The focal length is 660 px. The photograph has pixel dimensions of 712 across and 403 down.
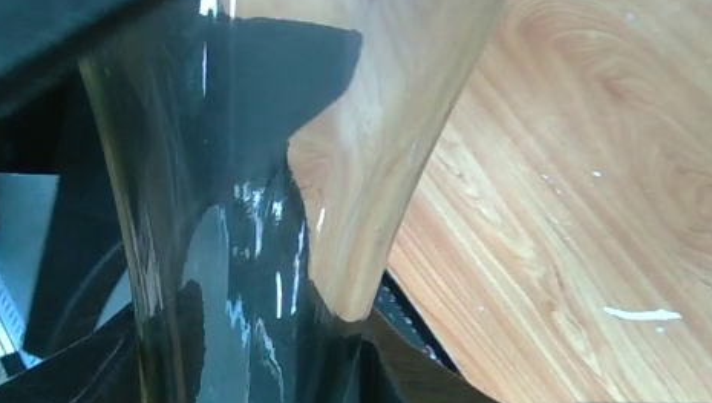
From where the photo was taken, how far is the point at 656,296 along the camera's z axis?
1.120 feet

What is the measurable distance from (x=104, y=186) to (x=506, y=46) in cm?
25.9

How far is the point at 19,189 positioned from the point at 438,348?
0.529 metres

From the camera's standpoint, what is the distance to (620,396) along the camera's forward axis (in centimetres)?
35.3

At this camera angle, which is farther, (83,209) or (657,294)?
(657,294)

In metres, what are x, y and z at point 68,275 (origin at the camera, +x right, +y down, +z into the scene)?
(-0.077, 0.020, 0.168)

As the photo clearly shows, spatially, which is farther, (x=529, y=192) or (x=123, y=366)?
(x=529, y=192)

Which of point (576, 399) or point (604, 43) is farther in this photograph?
point (576, 399)

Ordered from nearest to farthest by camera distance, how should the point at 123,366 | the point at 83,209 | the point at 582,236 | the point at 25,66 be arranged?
the point at 25,66, the point at 123,366, the point at 83,209, the point at 582,236

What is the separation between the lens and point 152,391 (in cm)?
10.8

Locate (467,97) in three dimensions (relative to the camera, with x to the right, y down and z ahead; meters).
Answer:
(0.062, -0.059, 0.381)

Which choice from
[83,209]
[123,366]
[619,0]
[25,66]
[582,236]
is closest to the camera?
[25,66]

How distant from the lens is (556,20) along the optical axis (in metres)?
0.347

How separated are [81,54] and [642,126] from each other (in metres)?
0.318

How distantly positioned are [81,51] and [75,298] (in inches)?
4.91

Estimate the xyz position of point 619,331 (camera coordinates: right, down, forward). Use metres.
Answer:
(0.134, 0.067, 0.354)

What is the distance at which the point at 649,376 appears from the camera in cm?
34.8

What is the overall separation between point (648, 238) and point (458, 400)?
28.8 centimetres

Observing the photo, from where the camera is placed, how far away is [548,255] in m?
0.369

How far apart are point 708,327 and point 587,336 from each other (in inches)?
2.23

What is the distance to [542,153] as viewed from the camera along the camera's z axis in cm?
36.2

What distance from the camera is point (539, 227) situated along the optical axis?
37.0cm

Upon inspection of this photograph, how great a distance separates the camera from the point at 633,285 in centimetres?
34.6
